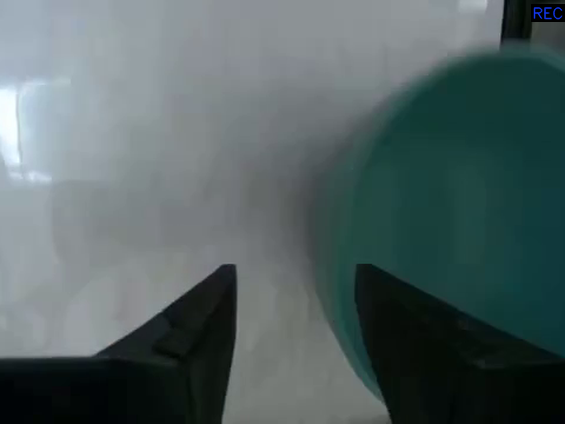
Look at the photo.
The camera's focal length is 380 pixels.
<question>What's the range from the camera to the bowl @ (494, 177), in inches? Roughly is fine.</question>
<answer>10 inches.</answer>
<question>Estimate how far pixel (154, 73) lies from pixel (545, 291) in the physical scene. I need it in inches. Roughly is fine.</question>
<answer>10 inches.</answer>
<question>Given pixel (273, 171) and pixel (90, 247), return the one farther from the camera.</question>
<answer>Pixel (273, 171).</answer>
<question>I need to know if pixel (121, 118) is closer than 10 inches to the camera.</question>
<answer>Yes.</answer>
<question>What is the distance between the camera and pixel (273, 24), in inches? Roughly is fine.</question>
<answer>8 inches.</answer>
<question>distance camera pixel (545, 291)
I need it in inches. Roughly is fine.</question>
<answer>9 inches.</answer>
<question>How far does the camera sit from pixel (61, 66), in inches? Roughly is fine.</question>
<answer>7 inches.</answer>
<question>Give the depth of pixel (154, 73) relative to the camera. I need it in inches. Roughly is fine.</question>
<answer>8 inches.</answer>
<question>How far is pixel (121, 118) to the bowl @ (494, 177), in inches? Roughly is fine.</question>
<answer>9 inches.</answer>
